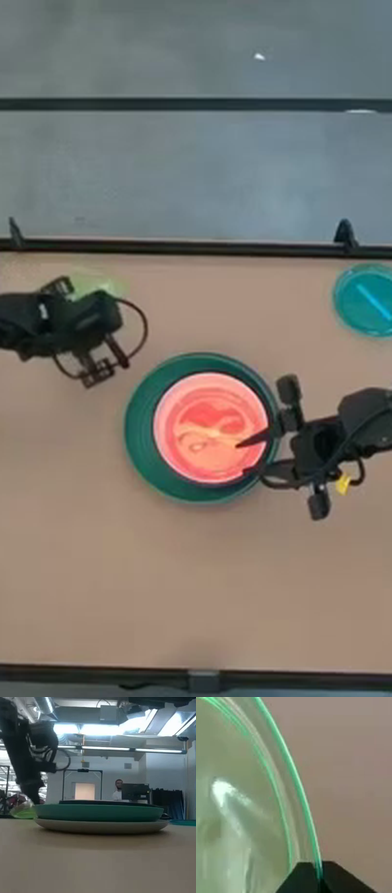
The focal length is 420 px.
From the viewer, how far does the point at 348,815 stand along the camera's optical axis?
6.39 inches

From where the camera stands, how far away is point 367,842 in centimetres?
15.9

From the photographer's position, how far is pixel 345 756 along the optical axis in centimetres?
16.6

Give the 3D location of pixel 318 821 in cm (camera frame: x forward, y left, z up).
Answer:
(16.6, -0.9, -1.1)

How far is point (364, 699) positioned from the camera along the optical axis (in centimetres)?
16.6

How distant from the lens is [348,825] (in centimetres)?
16.2

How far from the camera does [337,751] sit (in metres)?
0.167

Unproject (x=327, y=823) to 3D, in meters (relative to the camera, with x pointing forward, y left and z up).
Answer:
(0.165, -0.013, -0.011)

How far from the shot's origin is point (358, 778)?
0.534ft

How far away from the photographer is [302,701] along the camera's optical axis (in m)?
0.175

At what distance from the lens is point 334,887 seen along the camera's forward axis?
0.286 ft
